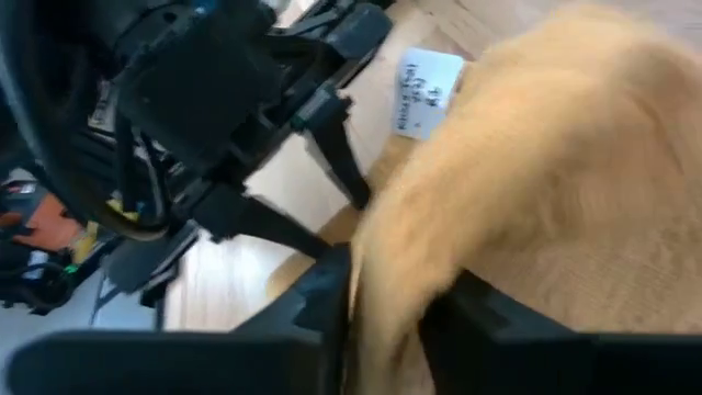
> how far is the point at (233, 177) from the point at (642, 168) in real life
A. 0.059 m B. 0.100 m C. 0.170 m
C
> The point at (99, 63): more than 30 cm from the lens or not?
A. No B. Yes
A
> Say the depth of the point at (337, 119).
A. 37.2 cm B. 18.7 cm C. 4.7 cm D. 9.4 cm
B
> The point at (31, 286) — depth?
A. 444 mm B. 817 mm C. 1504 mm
A
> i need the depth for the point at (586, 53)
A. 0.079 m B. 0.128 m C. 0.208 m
B
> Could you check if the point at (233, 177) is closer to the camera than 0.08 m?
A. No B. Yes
A
